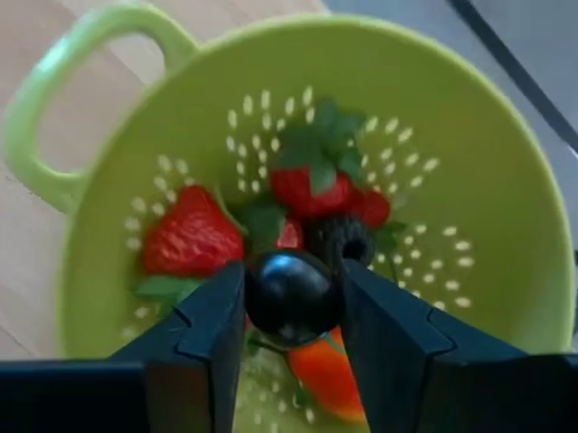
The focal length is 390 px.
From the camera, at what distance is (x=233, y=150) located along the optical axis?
13.8 cm

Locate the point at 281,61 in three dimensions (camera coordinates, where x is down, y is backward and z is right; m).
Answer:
(-0.046, -0.116, -0.002)

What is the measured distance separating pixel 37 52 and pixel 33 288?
9.3 cm

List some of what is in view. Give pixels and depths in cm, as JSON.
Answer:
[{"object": "dark berry", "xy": [289, 292], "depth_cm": 9.4}, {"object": "lime-green perforated bowl", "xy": [444, 156], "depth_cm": 14.5}]

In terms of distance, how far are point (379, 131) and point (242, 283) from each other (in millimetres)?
85

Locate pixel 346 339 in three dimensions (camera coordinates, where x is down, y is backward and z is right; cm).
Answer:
(3.0, -9.6, 1.4)

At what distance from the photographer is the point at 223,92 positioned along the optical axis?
0.377ft

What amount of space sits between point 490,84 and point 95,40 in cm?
11.1

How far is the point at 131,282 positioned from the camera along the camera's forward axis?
120mm

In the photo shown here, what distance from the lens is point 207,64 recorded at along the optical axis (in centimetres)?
10.1

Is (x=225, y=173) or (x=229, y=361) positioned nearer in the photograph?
(x=229, y=361)

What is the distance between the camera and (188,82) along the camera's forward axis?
0.333ft

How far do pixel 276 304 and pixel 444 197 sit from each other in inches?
3.56

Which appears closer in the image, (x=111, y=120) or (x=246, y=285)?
(x=246, y=285)

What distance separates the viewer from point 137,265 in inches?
4.78

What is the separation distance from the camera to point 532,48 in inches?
61.24

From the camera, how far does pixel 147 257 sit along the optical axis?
0.392ft

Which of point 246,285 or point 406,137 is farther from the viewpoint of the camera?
point 406,137
